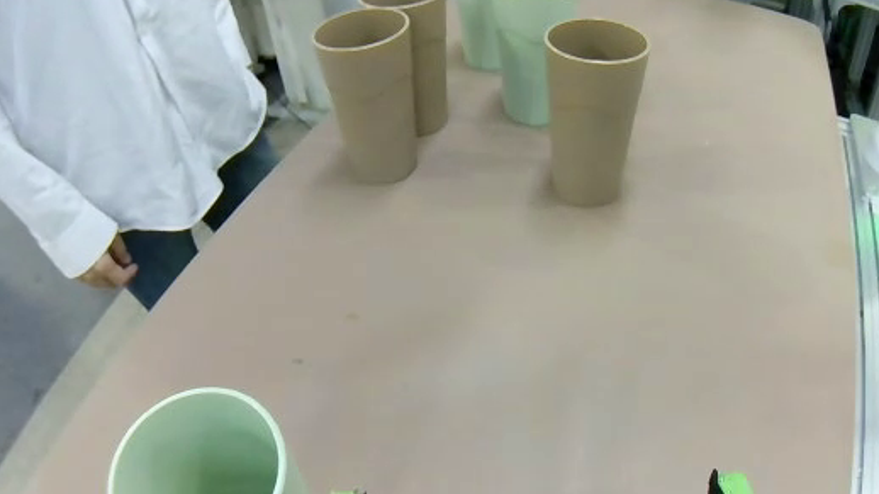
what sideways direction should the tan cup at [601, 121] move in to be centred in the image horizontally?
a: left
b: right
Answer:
a
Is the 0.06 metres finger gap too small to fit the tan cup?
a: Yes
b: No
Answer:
a
